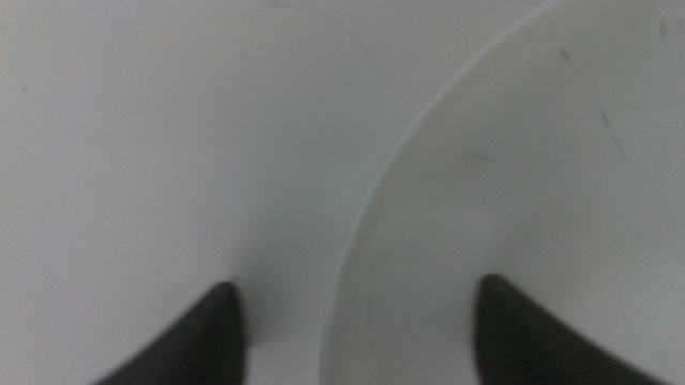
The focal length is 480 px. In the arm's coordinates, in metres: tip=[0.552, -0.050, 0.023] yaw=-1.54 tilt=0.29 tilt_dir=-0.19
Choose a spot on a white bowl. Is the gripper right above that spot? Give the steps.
White bowl: at (529, 191)
Spot straight below the gripper: (359, 300)
Gap right in the image ≈ 0.046 m
Gap up in the image ≈ 0.027 m
Image right, in the arm's axes = (cos(yaw), sin(yaw)) = (cos(-1.54), sin(-1.54)) = (0.031, -1.000)
Image up, in the arm's axes = (-sin(yaw), cos(yaw)) = (1.000, 0.031)
Move = gap right × image right + gap up × image up = 0.046 × (0.031, -1.000) + 0.027 × (1.000, 0.031) = (0.028, -0.045) m
Target = tip + move = (0.552, -0.050) + (0.028, -0.045) = (0.580, -0.095) m
Length of the move = √(0.028² + (-0.045)²) = 0.053 m
Lined up (within 0.02 m)? 0.053 ≥ 0.02, so no
